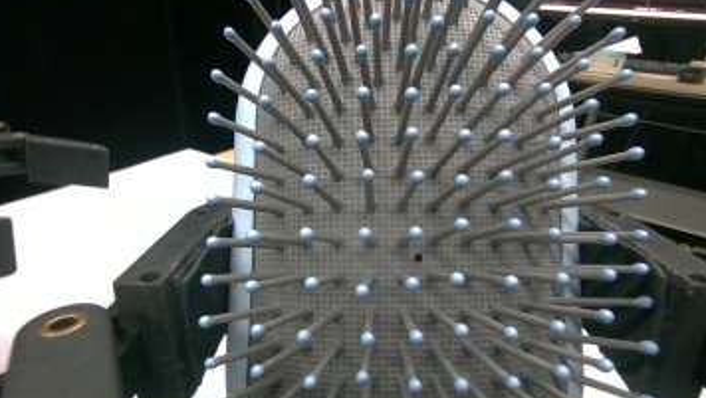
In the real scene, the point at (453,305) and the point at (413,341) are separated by 1 centimeter, point to point.
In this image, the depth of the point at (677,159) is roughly 139 centimeters.
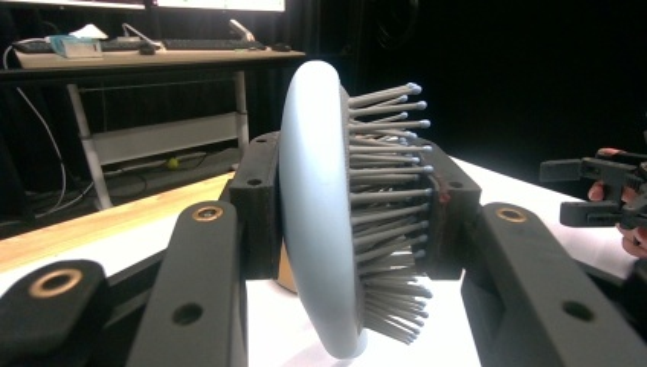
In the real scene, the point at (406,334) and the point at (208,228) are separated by 7 centimeters, point to point.
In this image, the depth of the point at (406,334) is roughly 11 centimeters.
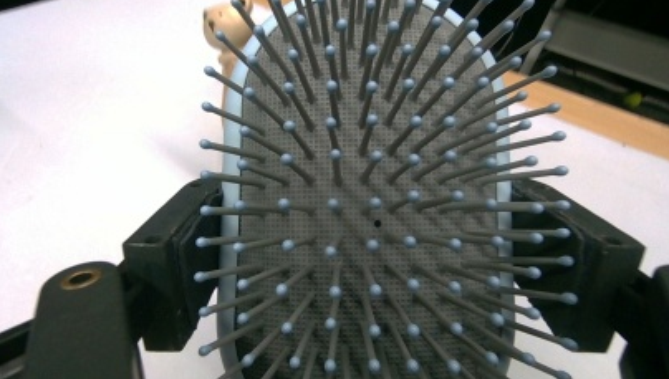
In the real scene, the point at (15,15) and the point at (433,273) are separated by 51 centimeters, point to point.
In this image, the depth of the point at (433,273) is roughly 8 centimeters.
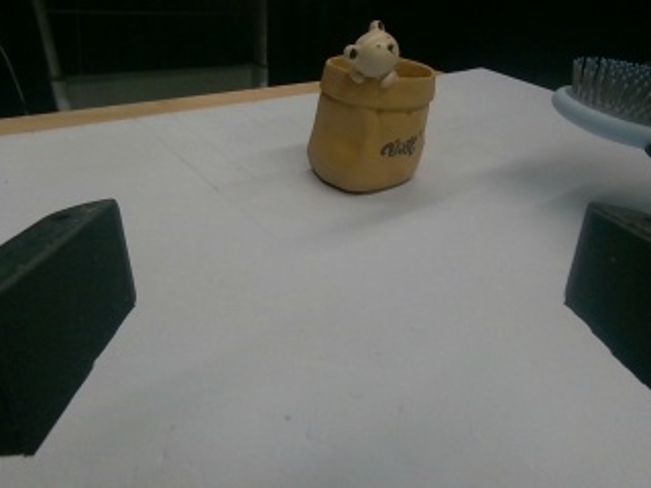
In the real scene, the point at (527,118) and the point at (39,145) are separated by 47 centimeters, point to point.
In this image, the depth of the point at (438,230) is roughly 28 centimeters.
